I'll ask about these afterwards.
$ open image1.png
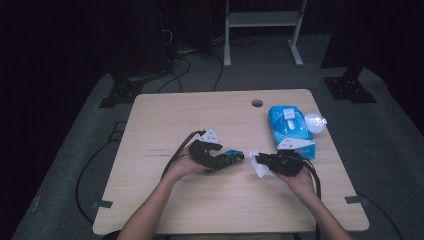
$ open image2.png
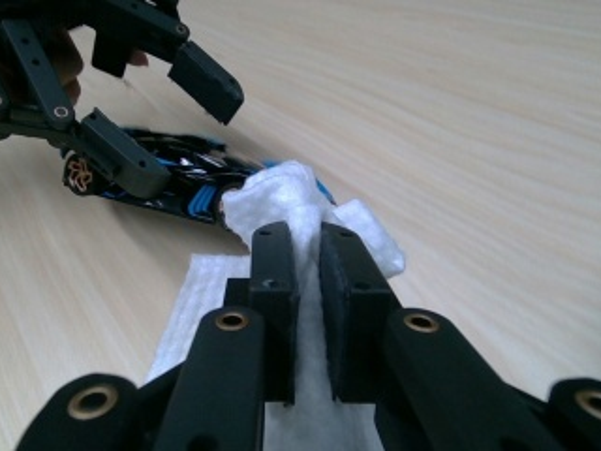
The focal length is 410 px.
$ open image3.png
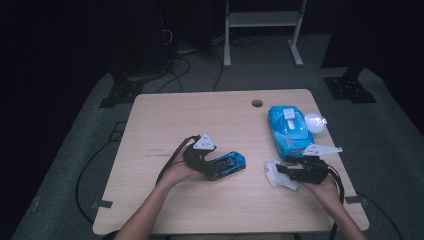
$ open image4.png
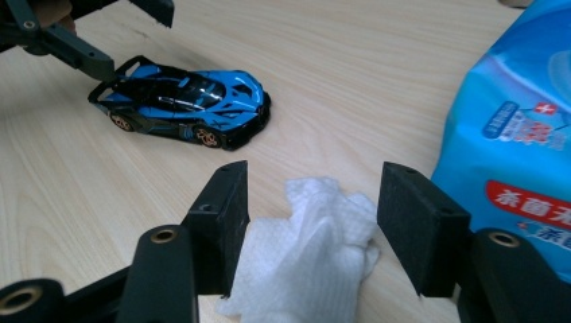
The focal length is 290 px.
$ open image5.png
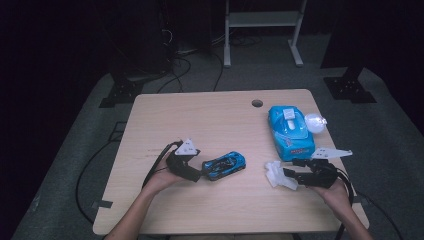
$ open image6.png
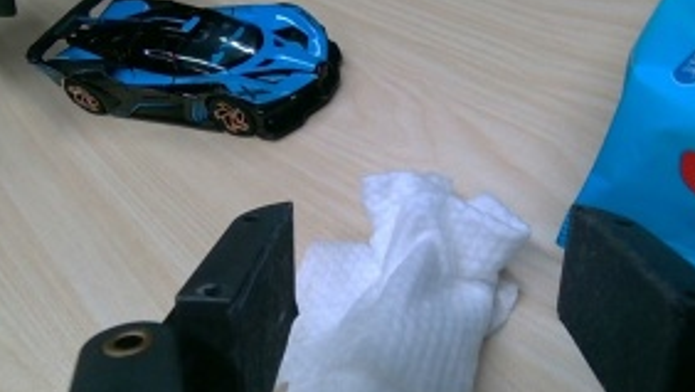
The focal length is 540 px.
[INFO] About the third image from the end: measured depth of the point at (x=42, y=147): 0.260 m
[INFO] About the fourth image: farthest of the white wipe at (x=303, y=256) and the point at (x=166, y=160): the point at (x=166, y=160)
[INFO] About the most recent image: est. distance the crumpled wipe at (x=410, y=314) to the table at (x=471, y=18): 0.176 m
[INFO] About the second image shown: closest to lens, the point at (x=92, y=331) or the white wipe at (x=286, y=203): the white wipe at (x=286, y=203)
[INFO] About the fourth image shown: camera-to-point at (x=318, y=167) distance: 0.193 m
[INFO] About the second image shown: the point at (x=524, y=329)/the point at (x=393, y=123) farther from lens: the point at (x=393, y=123)
